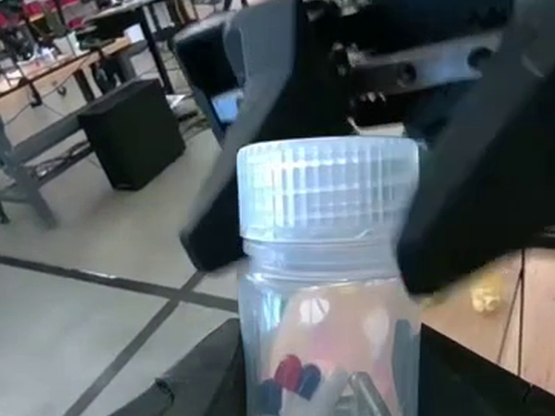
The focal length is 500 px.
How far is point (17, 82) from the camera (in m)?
3.04
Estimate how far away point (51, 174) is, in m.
3.29
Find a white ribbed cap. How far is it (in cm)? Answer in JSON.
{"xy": [325, 186], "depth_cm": 8.6}
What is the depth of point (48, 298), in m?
2.55
